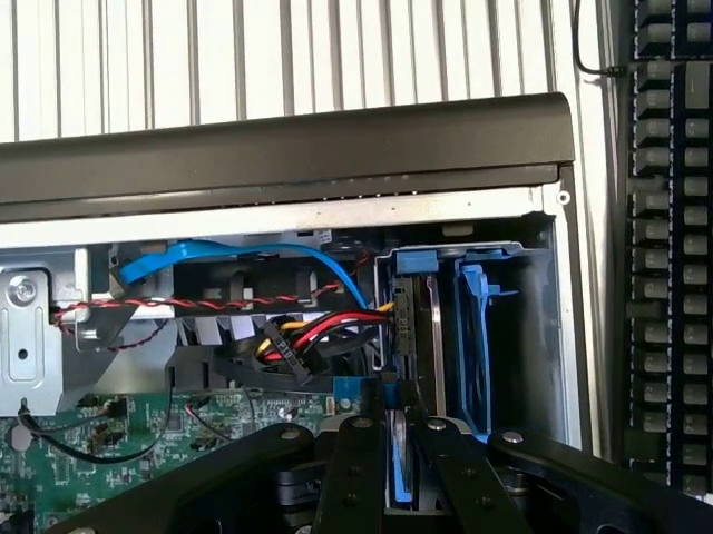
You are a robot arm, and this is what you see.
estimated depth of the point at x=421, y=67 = 34.6 centimeters
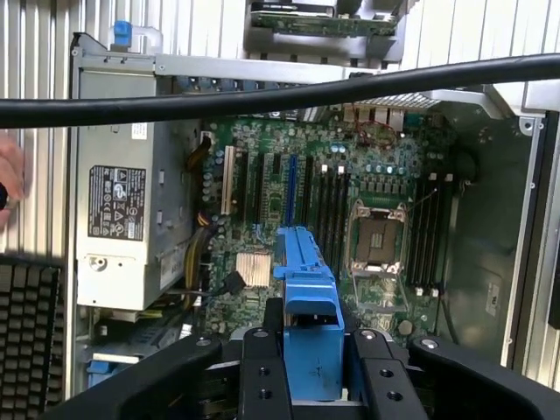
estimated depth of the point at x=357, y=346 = 10.2 centimeters
